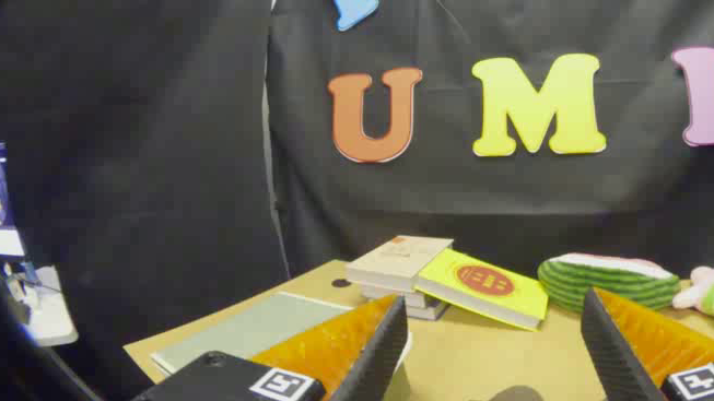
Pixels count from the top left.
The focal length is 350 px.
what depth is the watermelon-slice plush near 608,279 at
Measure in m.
0.521 m

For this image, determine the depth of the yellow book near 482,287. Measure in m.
0.665 m

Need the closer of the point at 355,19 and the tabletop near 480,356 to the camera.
the tabletop near 480,356

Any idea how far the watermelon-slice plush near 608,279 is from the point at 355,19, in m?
1.133 m

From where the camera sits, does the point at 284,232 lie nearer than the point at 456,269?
no

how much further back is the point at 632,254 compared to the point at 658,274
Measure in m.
0.249 m

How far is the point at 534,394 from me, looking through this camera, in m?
0.400 m

